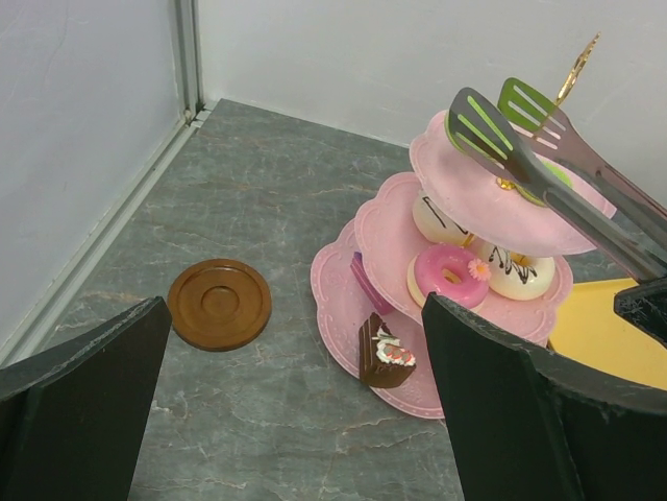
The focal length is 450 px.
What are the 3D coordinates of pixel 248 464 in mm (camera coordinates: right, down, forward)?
(-75, 188, 388)

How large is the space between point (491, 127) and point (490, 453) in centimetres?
21.4

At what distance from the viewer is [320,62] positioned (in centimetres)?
63.8

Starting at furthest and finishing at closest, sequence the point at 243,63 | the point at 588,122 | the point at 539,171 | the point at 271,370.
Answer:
the point at 243,63, the point at 588,122, the point at 271,370, the point at 539,171

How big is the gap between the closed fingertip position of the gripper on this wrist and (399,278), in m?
0.269

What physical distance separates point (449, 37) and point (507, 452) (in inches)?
23.17

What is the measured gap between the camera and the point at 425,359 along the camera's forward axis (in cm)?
48.1

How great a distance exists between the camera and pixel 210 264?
49.8 cm

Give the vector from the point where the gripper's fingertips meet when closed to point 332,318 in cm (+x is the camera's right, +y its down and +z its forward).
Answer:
(1.1, 5.4, 33.1)

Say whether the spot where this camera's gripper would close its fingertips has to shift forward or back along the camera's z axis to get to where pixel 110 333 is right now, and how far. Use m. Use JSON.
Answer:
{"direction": "back", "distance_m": 0.046}

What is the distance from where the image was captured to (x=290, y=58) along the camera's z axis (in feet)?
2.114

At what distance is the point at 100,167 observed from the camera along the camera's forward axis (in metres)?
0.538

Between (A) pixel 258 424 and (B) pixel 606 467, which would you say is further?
(A) pixel 258 424

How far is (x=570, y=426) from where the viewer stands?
73mm

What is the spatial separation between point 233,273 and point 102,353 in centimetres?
40.8

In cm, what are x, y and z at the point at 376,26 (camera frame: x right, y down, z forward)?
(5.5, -29.1, 58.9)

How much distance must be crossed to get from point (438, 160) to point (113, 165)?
42.4 cm

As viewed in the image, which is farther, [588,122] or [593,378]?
[588,122]

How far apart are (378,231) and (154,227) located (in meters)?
0.277

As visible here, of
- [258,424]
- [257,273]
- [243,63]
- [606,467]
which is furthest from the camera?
[243,63]

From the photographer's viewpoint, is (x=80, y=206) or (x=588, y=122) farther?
(x=588, y=122)

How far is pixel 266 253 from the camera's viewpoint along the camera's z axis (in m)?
0.535

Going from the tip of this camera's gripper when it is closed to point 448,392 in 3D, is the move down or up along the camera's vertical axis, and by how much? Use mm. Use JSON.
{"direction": "down", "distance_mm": 21}

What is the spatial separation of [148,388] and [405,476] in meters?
0.347

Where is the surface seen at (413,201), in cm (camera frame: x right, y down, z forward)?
(7.9, -4.9, 46.3)

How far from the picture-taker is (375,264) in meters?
0.406

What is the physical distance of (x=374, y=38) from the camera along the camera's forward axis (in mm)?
600
